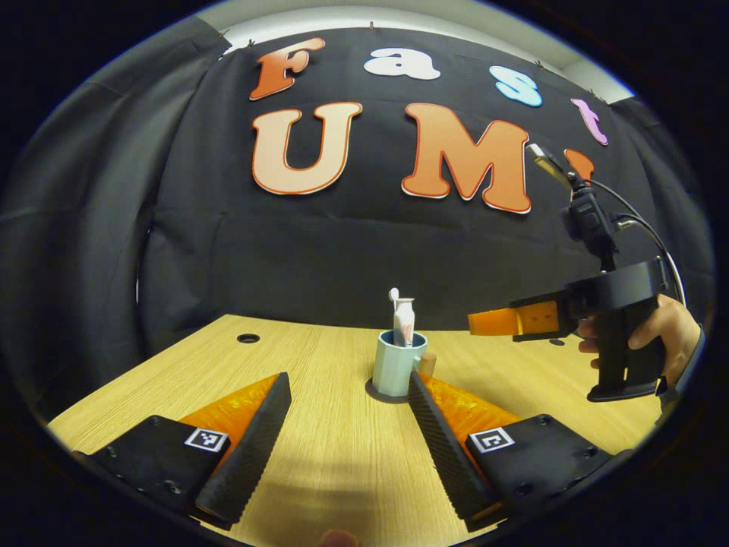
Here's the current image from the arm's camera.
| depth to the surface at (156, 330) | 45.4 centimeters. |
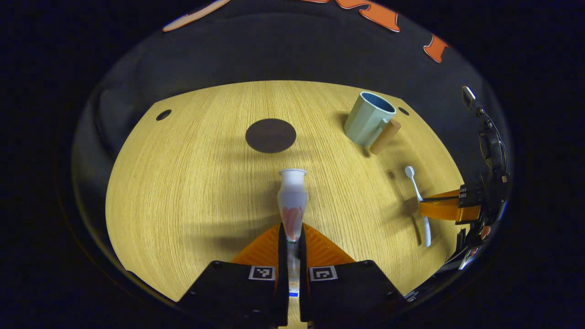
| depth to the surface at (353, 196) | 23.0 centimeters. |
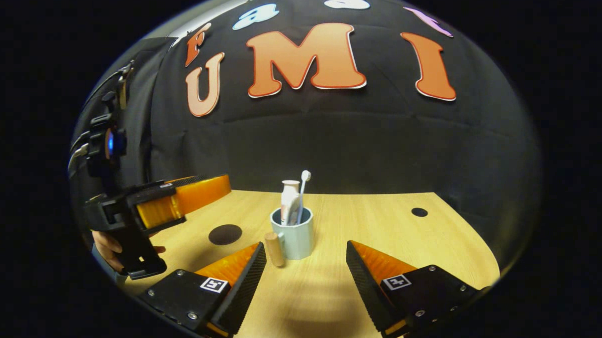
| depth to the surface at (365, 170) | 47.5 centimeters. |
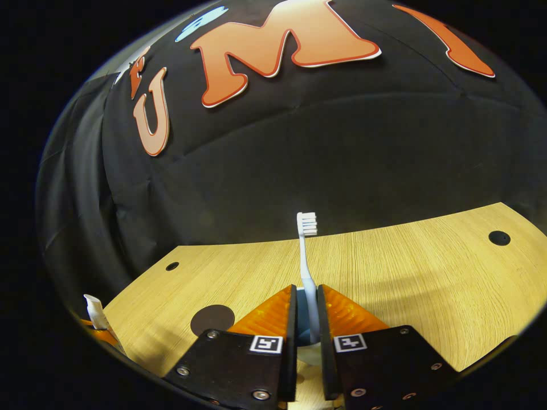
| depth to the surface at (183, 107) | 33.5 centimeters. |
